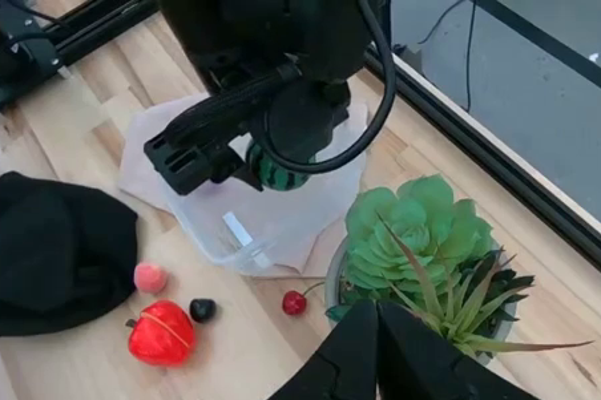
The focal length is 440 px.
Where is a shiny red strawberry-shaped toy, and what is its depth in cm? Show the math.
Position in the image: (162, 340)
Edge pixels: (150, 363), (178, 306)
Size in the image = sqrt((178 - 150)^2 + (363 - 306)^2) = 64 px
Actual size ≈ 5.5 cm
Depth = focal length * actual size / size in the image = 440 * 5.5 / 64 = 37.8 cm
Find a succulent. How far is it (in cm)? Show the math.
Position in the image: (440, 230)
Edge pixels: (349, 234), (488, 234)
Size in the image = 488 - 349 = 139 px
Actual size ≈ 8.9 cm
Depth = focal length * actual size / size in the image = 440 * 8.9 / 139 = 28.2 cm
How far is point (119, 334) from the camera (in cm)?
43.6
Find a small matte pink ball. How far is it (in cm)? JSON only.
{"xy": [150, 277], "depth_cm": 43.3}
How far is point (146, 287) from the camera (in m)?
0.434
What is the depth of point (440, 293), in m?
0.254
